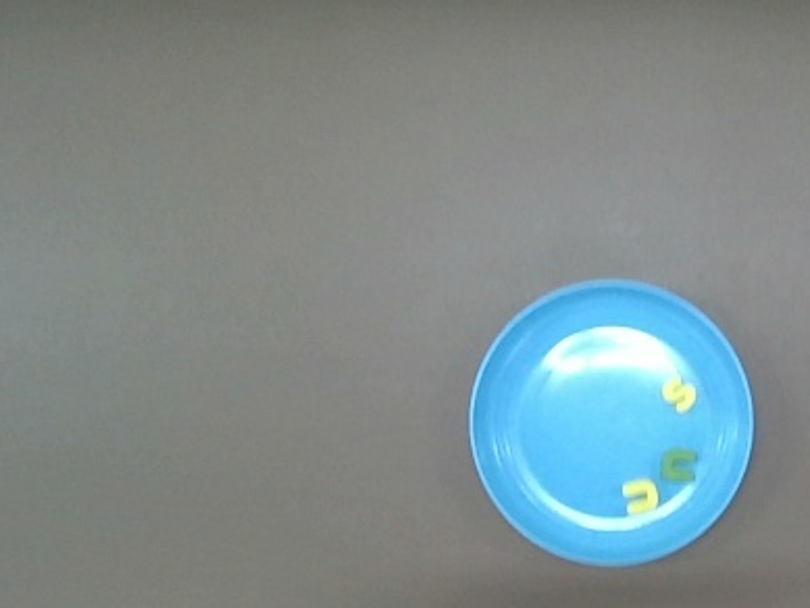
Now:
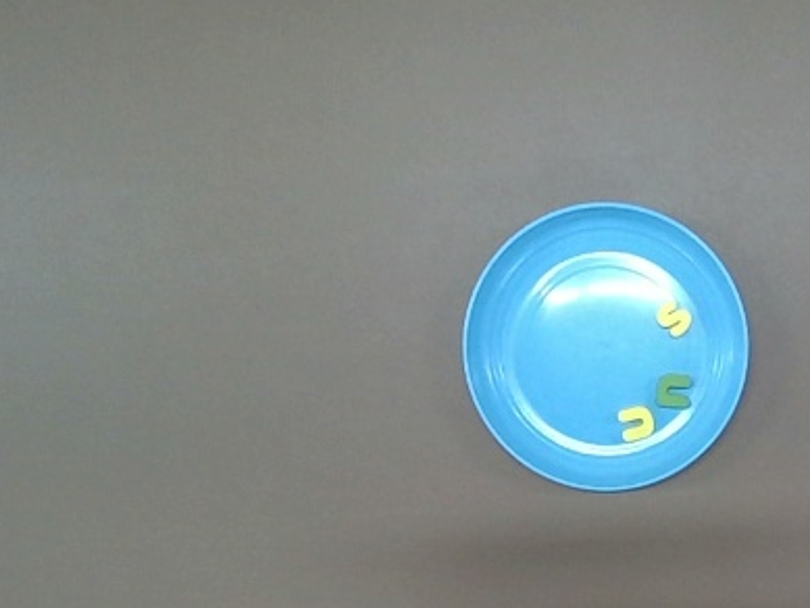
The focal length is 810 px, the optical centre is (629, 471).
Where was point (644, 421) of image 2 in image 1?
[649, 495]
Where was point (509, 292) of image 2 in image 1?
[515, 367]
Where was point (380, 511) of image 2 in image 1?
[382, 582]
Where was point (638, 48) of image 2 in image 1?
[646, 133]
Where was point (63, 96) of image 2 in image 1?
[84, 173]
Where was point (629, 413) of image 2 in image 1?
[634, 486]
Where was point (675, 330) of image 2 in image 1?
[681, 405]
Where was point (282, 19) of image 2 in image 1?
[300, 102]
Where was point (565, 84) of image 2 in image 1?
[574, 166]
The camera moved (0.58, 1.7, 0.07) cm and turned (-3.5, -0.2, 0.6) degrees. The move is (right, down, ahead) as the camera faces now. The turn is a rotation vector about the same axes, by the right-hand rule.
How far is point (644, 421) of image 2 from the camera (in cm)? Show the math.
In image 1: (649, 495)
Lens distortion: small
Corrected for the turn = (649, 495) rotated by (3.5, 0.2, -0.6) degrees = (652, 445)
Shift in y = 445 - 421 = 24 px
Pixels from centre = 445 - 471 = -26 px
Depth = (focal length * move down - pixels from centre * move ahead) / shift = (810 * 1.7 - (-26) * 0.07) / 24 = (1377 - (-1.82)) / 24 = 1378.82 / 24 = 57.5 cm
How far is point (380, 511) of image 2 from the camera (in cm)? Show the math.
In image 1: (382, 582)
Lens distortion: small
Corrected for the turn = (382, 582) rotated by (3.5, 0.2, -0.6) degrees = (388, 534)
Shift in y = 534 - 511 = 23 px
Pixels from centre = 534 - 471 = 63 px
Depth = (focal length * move down - pixels from centre * move ahead) / shift = (810 * 1.7 - 63 * 0.07) / 23 = (1377 - 4.41) / 23 = 1372.59 / 23 = 59.7 cm
